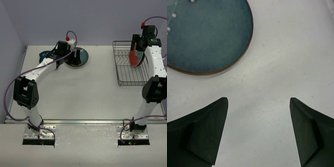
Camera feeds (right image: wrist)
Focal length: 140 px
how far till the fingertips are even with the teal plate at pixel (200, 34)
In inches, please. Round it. 7
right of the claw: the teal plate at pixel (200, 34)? No
